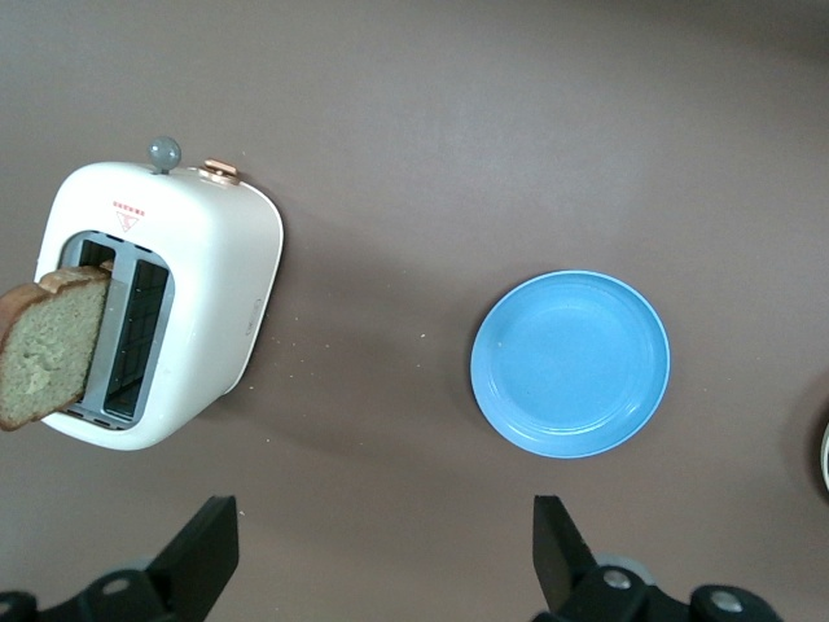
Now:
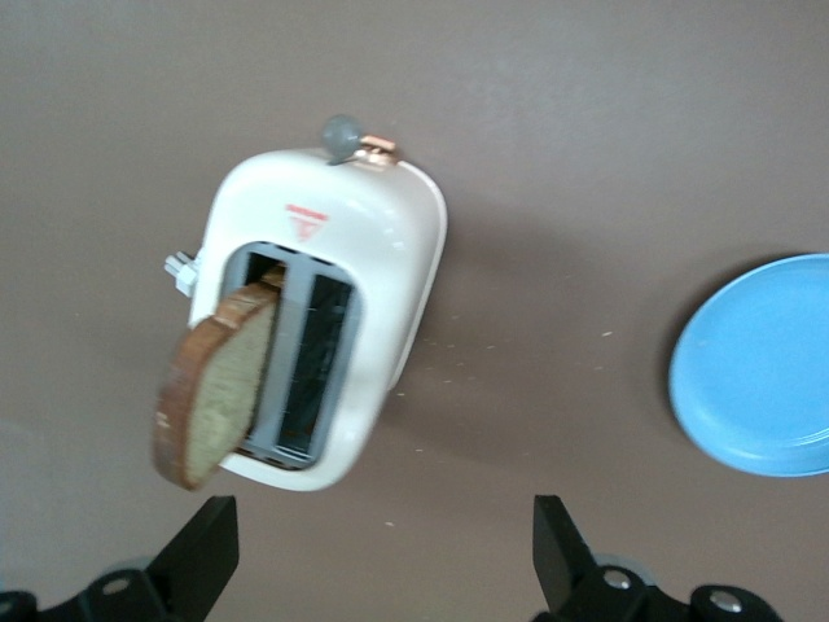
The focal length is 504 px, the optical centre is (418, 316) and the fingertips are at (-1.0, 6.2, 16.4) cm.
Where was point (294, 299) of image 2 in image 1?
[121, 280]
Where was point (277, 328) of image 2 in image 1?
[107, 304]
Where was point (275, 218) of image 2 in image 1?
[103, 211]
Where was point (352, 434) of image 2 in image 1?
[169, 398]
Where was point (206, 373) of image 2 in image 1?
[20, 324]
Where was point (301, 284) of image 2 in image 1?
[127, 267]
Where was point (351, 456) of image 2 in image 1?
[170, 419]
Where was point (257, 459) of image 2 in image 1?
[85, 420]
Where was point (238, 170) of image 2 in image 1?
[75, 173]
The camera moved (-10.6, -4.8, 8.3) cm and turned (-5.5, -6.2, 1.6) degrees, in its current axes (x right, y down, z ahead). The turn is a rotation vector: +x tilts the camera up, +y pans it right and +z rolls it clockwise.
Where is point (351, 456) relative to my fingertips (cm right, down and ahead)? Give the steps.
Same point in image 1: (170, 419)
Lens distortion: small
Without the rotation = (170, 419) rotated by (5.5, 6.2, -1.6) degrees = (240, 372)
Parallax in x = 240 - 351 = -111 px
Pixels from centre = 240 - 418 = -178 px
Depth = (focal length · move right - pixels from centre · move ahead) / parallax = (504 · (-10.6) - (-178) · 8.3) / (-111) = (-5342.4 - (-1477.4)) / (-111) = -3865 / (-111) = 34.8 cm
Right of the camera = (x - centre x) · depth / focal length = (351 - 418) · 34.8 / 504 = -4.6 cm
Down from the camera = (y - centre y) · depth / focal length = (456 - 316) · 34.8 / 504 = 9.7 cm
From the fingertips = (right, down, depth) - fingertips = (-4.6, 9.7, 34.8) - (-1.0, 6.2, 16.4) = (-3.6, 3.5, 18.4) cm
Between the fingers? no
